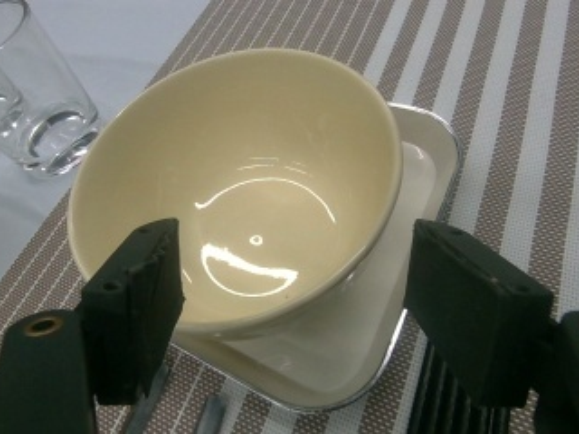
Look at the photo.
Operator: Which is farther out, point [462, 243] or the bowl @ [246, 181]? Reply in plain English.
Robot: Between point [462, 243] and the bowl @ [246, 181], the one lying at greater depth is the bowl @ [246, 181].
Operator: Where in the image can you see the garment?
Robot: The camera can't see the garment from here.
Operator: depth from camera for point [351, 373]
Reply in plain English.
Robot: In this image, the depth of point [351, 373] is roughly 15.8 cm.
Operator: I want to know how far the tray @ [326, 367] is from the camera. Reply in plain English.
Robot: The image puts the tray @ [326, 367] at a depth of 16.1 cm.
